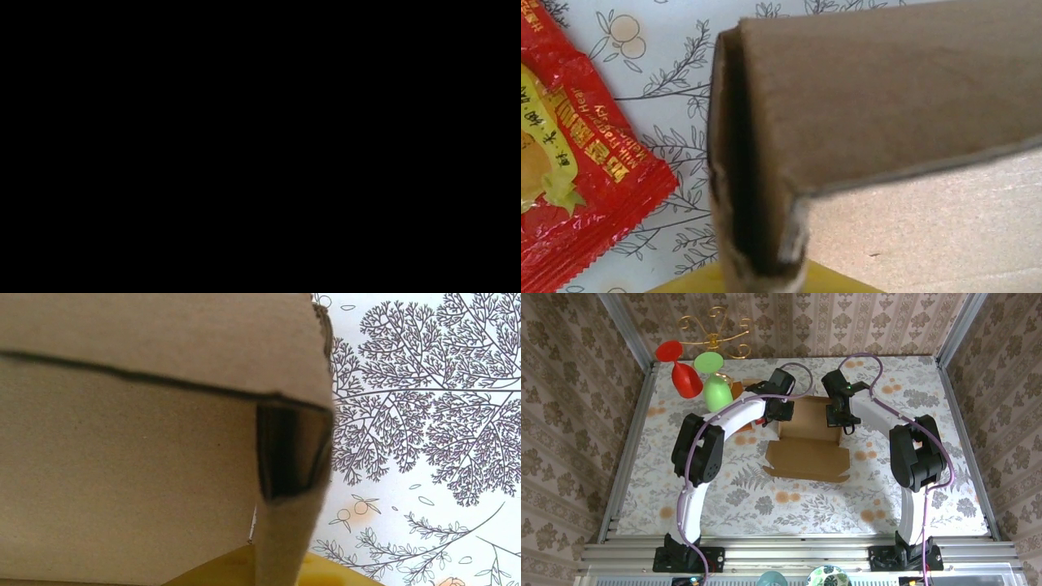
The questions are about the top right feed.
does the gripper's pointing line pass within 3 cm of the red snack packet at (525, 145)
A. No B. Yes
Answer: A
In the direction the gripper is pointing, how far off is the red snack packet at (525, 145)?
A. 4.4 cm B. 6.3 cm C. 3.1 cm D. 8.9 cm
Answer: A
